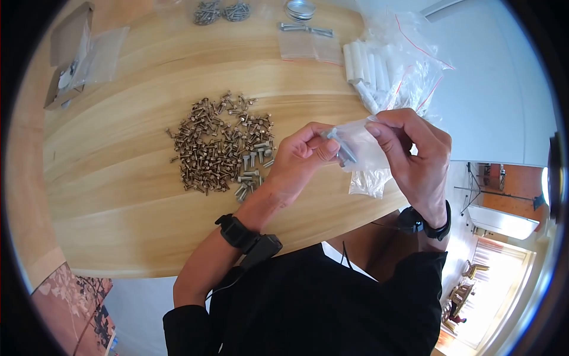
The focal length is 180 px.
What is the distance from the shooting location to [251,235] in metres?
0.257

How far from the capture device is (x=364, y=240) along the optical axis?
76.5cm

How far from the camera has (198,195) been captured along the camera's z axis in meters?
0.280

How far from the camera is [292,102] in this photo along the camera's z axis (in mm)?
318

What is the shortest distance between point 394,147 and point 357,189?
228 millimetres

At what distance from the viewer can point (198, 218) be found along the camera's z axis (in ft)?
0.931

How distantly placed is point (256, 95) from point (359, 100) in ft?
0.734

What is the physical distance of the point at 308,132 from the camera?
9.59 inches

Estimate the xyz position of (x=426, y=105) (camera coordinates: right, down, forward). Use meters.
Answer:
(0.357, -0.181, 0.321)

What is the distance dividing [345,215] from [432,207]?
0.226 meters

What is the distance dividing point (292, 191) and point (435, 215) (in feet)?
0.637

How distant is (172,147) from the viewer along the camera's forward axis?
0.843ft

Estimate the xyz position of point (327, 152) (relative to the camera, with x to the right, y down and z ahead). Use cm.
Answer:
(5.7, -3.3, 23.1)

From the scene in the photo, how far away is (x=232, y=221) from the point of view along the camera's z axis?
24.9cm

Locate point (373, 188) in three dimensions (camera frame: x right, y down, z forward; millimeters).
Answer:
(199, 23, 369)

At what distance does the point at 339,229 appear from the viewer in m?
0.371
